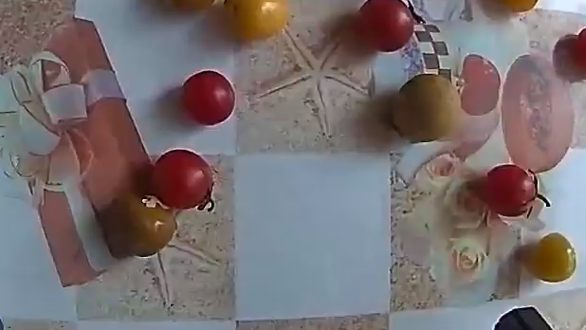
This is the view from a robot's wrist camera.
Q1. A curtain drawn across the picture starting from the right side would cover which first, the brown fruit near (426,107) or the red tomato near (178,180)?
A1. The brown fruit.

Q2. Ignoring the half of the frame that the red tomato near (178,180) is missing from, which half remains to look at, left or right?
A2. Left.

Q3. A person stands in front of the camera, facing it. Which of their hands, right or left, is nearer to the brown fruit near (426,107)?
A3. Left.

